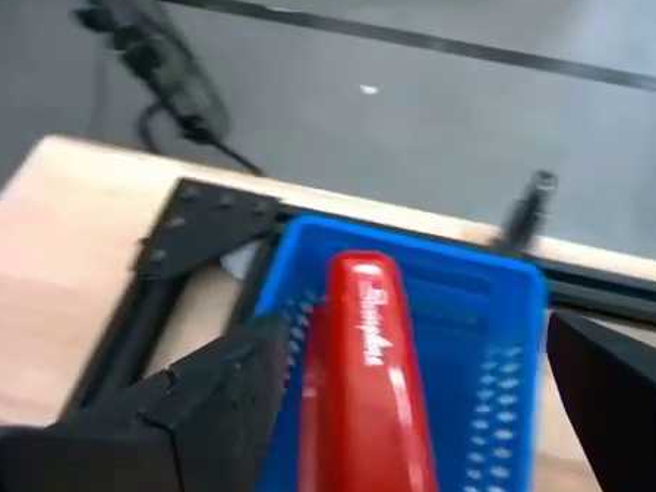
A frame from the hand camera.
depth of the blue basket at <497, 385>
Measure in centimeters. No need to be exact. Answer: approx. 20 cm
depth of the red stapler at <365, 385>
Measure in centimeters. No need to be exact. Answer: approx. 16 cm
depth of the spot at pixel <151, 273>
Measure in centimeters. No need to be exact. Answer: approx. 25 cm
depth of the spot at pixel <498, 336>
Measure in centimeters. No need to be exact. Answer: approx. 21 cm
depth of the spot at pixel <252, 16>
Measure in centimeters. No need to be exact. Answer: approx. 181 cm
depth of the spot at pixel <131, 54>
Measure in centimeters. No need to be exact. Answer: approx. 129 cm
